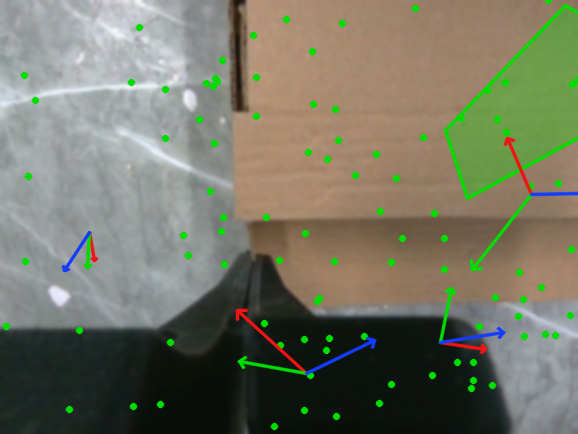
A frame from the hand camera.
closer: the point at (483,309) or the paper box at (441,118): The paper box at (441,118).
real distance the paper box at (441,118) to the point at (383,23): 3.1cm.
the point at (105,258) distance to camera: 17.0cm.
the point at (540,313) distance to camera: 18.5cm.
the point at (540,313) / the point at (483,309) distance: 2.7cm.
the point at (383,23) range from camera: 10.8cm.
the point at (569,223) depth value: 16.8cm.
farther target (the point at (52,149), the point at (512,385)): The point at (512,385).
